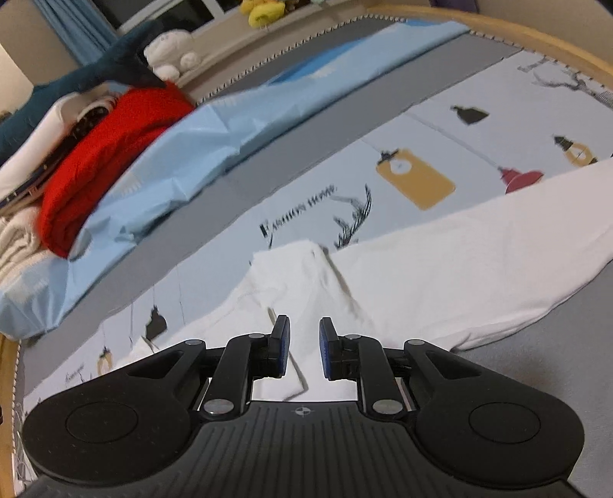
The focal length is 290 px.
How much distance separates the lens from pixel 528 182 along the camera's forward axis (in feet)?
0.866

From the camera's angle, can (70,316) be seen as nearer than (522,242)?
No

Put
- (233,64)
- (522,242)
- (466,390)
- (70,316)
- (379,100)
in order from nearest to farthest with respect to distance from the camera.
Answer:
(466,390) → (522,242) → (379,100) → (70,316) → (233,64)

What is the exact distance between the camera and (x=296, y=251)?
0.340 m

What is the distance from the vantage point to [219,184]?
54.5 cm

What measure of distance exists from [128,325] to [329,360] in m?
0.495

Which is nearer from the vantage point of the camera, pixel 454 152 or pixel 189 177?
pixel 454 152

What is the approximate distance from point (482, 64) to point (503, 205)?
41.1cm

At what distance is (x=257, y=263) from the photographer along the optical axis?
1.233ft

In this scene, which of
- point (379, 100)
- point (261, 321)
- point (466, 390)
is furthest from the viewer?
point (379, 100)

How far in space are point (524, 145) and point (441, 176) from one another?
14.5cm

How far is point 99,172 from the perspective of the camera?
1.756 ft

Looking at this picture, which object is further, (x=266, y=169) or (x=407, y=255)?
(x=266, y=169)

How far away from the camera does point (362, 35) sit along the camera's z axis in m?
0.735

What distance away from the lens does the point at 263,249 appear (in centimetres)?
39.5

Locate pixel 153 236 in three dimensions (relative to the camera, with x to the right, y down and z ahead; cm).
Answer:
(-32.9, -4.2, 56.4)

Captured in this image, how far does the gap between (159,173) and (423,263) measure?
558 mm

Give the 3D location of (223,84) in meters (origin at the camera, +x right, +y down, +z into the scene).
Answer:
(-0.318, -0.676, 0.953)

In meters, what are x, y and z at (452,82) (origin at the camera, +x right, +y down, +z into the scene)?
(0.282, -0.333, 0.424)

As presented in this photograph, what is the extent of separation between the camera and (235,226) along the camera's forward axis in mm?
451

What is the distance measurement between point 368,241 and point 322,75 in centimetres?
52.3

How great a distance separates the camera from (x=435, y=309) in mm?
250

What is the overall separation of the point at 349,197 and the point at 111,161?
0.550 m
